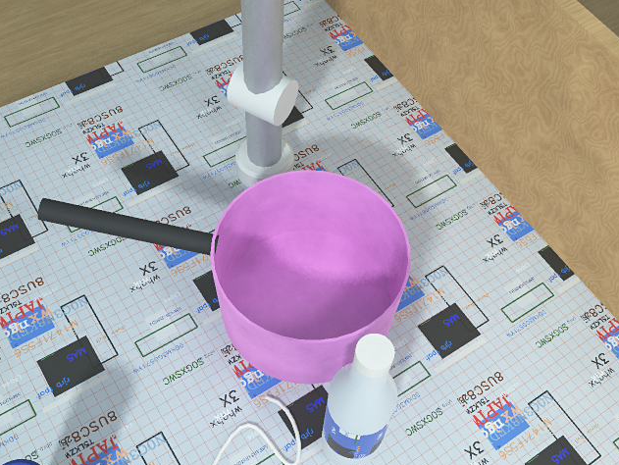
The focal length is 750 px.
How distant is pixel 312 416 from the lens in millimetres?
777

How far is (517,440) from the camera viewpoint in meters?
0.77

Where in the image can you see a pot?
(288,267)

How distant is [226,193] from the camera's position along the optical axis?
922mm

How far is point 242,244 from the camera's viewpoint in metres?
0.85

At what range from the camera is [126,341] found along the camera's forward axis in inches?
32.08

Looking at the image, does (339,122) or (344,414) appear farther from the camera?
(339,122)

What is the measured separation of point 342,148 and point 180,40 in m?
0.29

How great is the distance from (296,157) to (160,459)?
0.40 metres

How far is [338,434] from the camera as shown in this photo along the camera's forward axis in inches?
26.40

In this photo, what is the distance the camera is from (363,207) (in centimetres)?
82.1

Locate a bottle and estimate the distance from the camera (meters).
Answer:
(360, 404), 0.615 meters

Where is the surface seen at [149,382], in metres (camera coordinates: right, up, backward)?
(-0.167, -0.157, -0.792)

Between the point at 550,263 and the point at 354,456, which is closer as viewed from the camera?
the point at 354,456

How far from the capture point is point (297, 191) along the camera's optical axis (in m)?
0.83

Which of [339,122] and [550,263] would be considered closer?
[550,263]

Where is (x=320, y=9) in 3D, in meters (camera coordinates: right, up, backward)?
(0.016, 0.325, -1.100)

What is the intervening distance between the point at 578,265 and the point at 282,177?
36.3 centimetres

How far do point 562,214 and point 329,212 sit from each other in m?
0.27
